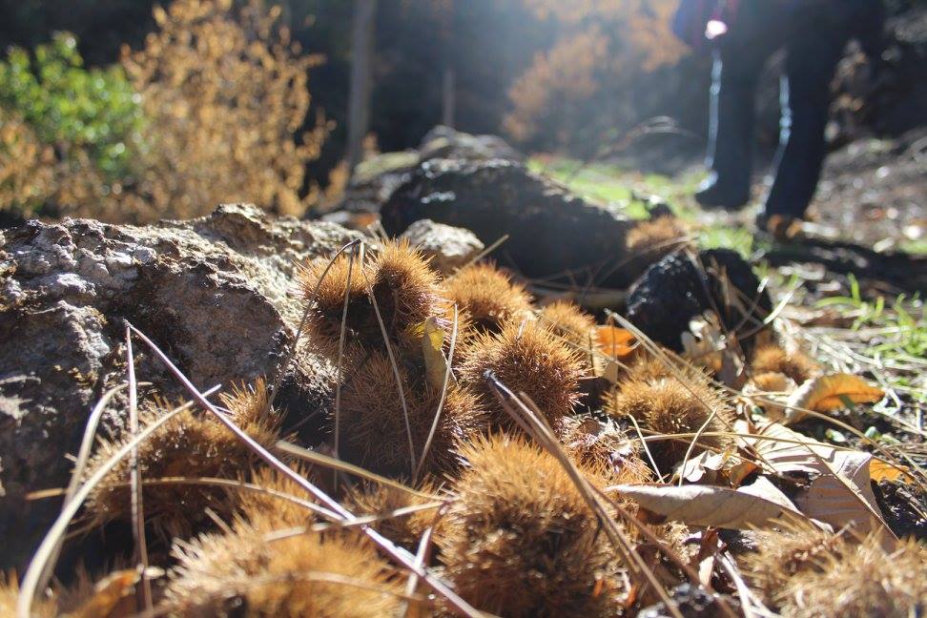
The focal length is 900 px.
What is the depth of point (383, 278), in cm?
68.4
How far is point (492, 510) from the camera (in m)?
0.585
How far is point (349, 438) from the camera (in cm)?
66.9
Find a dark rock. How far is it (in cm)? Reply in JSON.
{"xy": [520, 216], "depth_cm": 100.8}
